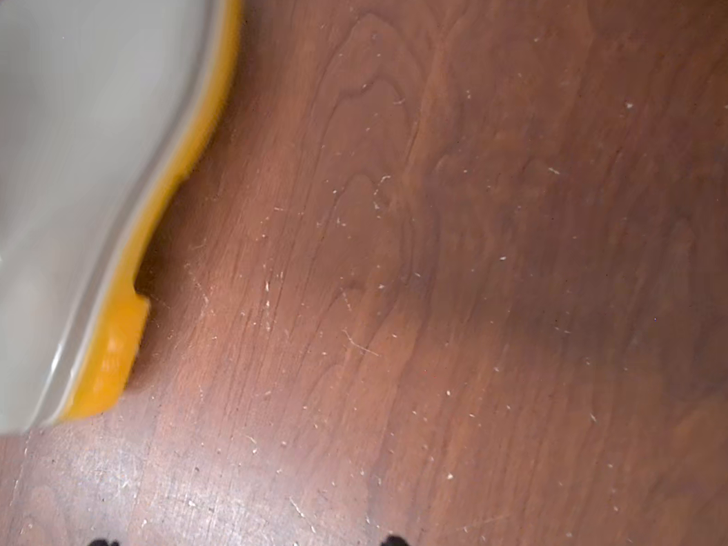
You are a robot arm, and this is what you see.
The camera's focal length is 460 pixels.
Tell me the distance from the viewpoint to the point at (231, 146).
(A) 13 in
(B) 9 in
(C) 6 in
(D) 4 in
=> (B)
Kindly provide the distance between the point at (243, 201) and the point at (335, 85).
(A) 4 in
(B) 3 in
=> (B)
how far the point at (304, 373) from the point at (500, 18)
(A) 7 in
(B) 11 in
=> (A)
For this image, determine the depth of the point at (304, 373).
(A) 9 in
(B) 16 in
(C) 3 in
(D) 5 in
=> (A)
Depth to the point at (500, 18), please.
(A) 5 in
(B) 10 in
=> (B)
